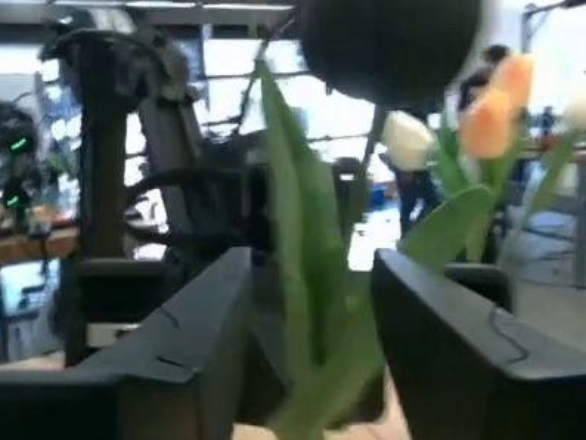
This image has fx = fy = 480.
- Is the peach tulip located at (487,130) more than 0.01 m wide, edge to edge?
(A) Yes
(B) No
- (A)
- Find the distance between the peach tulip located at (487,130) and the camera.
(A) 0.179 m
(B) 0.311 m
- (B)
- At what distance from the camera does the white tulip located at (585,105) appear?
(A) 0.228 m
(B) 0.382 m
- (B)
